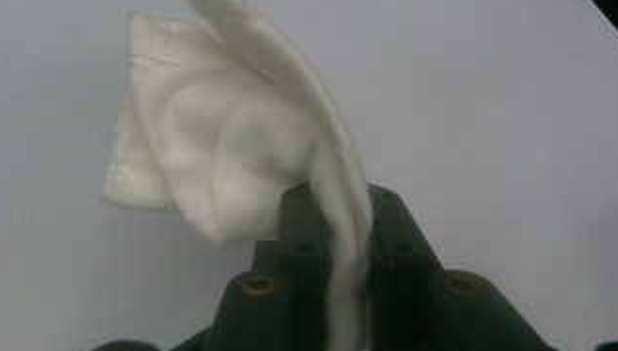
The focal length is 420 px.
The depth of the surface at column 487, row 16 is 34 cm.
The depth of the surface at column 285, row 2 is 29 cm.
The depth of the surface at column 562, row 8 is 38 cm.
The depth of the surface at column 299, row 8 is 29 cm.
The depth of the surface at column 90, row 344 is 18 cm.
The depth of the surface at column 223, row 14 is 10 cm.
